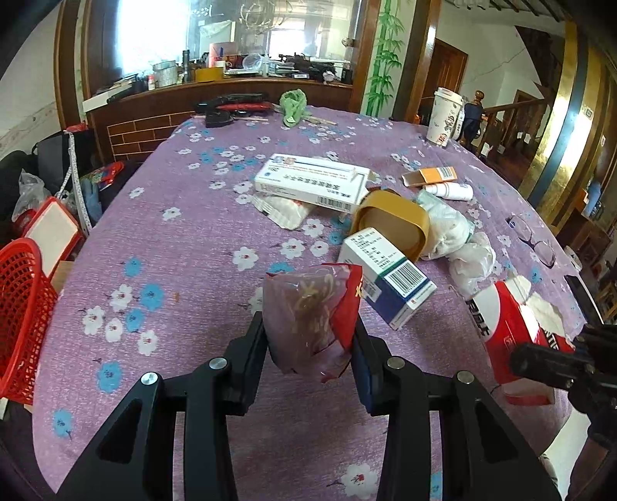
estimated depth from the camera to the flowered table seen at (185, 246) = 8.1 in.
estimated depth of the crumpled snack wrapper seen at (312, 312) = 3.6 in.
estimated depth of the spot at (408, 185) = 13.6 in.
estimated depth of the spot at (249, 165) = 12.9 in.
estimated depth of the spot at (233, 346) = 3.5 in.
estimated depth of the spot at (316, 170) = 9.2 in.
